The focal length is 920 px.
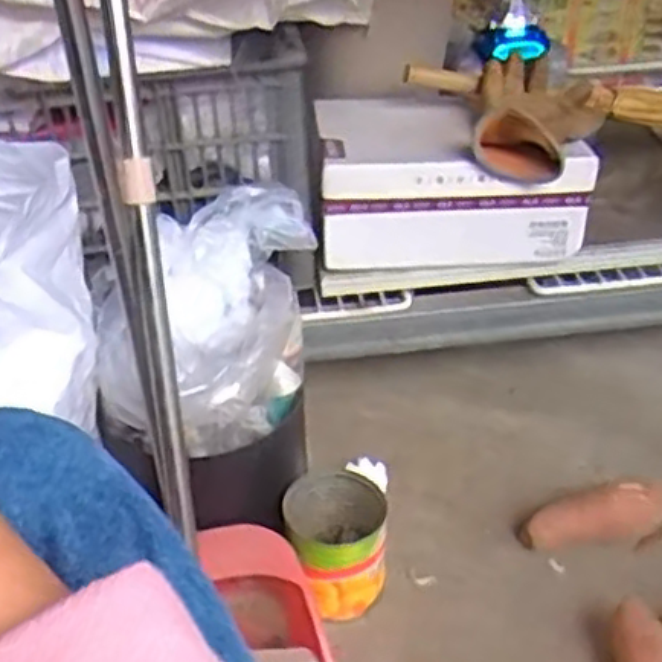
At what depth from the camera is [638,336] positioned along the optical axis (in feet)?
4.175

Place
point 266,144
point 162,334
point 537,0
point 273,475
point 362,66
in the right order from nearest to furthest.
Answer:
point 162,334 → point 273,475 → point 266,144 → point 362,66 → point 537,0

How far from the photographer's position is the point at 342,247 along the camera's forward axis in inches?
41.88

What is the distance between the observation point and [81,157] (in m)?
0.943

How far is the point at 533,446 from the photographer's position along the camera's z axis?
1133mm

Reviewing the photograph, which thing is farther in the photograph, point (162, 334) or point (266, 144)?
point (266, 144)

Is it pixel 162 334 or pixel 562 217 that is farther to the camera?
pixel 562 217

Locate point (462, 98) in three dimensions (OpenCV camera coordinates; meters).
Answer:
(0.160, -0.281, 1.132)

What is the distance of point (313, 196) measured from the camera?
1.027 meters

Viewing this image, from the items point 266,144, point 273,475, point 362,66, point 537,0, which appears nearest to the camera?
point 273,475

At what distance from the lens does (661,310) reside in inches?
43.69

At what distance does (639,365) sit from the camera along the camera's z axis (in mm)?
1222

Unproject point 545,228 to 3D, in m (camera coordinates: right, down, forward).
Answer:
(0.244, -0.117, 1.059)

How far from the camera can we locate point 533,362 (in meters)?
1.215

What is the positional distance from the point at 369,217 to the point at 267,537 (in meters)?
0.379

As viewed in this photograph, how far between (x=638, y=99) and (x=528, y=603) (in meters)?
0.662

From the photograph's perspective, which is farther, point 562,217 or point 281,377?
point 562,217

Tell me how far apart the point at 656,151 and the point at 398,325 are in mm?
474

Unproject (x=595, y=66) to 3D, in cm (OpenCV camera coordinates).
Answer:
(41.5, -41.5, 147.4)

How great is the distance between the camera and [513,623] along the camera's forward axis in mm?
909

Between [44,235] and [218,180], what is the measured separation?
27.5cm

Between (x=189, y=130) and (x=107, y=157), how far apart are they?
1.128ft

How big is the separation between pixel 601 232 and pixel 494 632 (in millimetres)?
584
